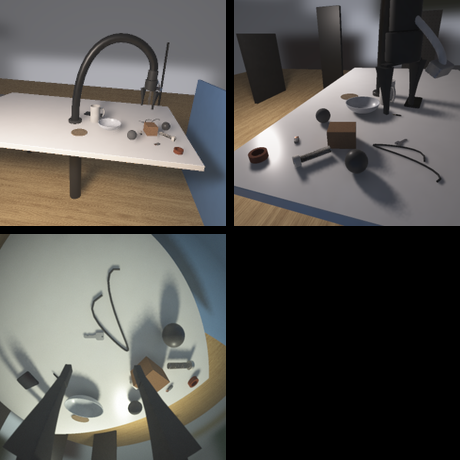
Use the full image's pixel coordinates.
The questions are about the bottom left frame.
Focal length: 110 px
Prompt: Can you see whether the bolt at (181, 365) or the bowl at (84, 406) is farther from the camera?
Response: Checking the bolt at (181, 365) against the bowl at (84, 406), the farther from the camera turns out to be the bowl.

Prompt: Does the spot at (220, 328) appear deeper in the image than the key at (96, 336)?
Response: Yes.

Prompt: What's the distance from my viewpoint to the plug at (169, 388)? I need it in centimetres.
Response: The camera sees the plug at (169, 388) at a depth of 33.2 cm.

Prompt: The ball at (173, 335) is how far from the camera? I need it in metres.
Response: The ball at (173, 335) sits 0.192 m from the camera.

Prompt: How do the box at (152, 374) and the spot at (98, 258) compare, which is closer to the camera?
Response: Between the spot at (98, 258) and the box at (152, 374), the nearer to the camera turns out to be the spot at (98, 258).

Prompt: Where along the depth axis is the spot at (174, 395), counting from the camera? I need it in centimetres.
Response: Measured from the camera, the spot at (174, 395) is 37.1 cm away.

